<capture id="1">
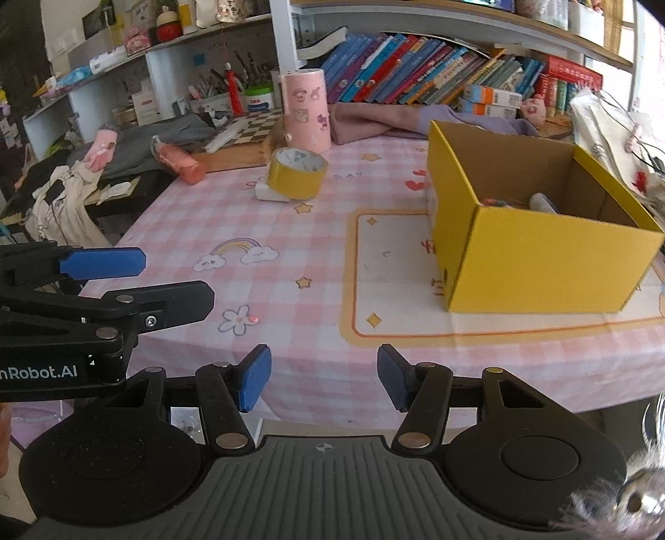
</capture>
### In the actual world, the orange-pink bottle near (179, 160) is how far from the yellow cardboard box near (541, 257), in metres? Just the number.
0.572

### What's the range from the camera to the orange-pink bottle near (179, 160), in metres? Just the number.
0.507

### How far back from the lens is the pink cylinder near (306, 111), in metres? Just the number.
0.498

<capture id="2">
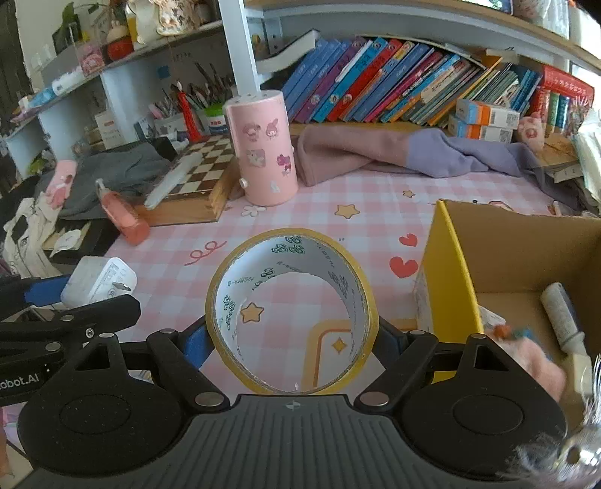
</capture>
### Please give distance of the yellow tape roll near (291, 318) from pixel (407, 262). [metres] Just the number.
0.151

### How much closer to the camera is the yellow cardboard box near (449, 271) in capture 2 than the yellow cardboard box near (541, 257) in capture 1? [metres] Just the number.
0.039

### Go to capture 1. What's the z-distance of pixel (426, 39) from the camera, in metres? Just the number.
0.554

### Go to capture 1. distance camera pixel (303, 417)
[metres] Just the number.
0.339

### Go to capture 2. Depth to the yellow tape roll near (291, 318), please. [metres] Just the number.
0.279

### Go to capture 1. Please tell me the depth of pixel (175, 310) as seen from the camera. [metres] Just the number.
0.118

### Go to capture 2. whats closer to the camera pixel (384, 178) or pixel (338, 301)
pixel (338, 301)

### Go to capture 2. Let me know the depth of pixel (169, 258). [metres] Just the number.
0.370

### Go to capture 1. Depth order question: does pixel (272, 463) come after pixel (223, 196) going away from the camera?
Nope.

